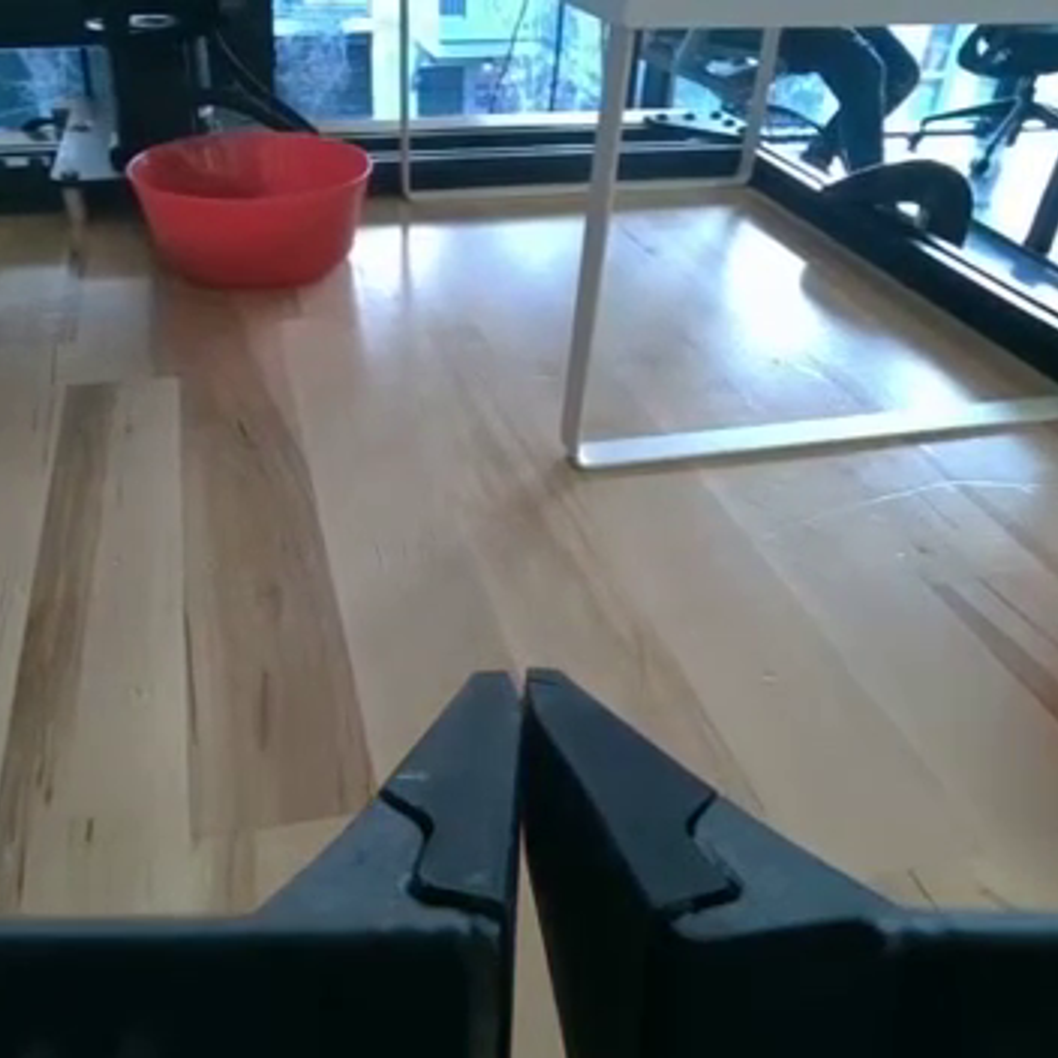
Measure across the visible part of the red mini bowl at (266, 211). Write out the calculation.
Real size: about 9.8 cm
Edge pixels: (145, 210), (359, 210)
Size in pixels = 359 - 145 = 214 px
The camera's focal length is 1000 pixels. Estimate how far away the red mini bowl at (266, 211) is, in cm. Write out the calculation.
Distance = focal length * real size / size in pixels = 1000 * 9.8 / 214 = 45.8 cm
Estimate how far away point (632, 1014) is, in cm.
6.8
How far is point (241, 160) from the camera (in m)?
0.528
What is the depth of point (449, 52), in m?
2.889
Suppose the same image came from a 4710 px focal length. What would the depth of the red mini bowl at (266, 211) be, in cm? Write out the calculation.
Distance = focal length * real size / size in pixels = 4710 * 9.8 / 214 = 215.7 cm
